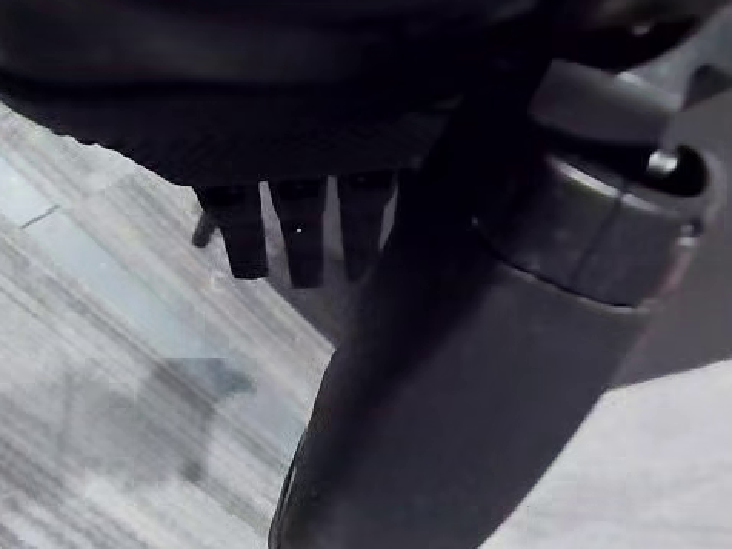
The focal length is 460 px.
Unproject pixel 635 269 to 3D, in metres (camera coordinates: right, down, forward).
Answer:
(0.031, 0.000, 0.055)

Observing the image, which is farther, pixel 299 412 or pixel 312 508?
pixel 299 412

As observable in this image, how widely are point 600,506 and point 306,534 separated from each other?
1.220ft

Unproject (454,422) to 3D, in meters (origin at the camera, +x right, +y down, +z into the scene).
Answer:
(0.012, 0.021, 0.066)

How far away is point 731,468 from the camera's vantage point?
12.50 inches

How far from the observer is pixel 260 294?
746mm

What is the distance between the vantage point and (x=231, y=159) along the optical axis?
0.254 feet

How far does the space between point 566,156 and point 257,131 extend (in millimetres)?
43

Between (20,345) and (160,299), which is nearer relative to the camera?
(20,345)

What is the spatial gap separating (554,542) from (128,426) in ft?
1.618

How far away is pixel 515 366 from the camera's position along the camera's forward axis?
0.061 meters

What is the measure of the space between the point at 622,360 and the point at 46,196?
73.5cm

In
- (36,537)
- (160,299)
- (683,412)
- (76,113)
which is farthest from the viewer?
(160,299)

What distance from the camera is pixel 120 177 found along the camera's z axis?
690 mm

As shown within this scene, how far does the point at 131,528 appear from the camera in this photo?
0.527 m

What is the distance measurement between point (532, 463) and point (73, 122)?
0.083 meters

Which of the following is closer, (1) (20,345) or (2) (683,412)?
(2) (683,412)

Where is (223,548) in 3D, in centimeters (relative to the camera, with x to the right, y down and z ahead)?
(-18.4, 35.1, 57.4)

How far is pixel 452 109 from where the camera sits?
0.203 feet

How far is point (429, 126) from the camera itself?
2.74 inches

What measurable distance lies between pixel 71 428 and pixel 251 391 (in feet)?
0.746

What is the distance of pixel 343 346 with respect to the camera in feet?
0.262

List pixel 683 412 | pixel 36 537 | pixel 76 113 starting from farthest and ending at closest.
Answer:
pixel 36 537
pixel 683 412
pixel 76 113
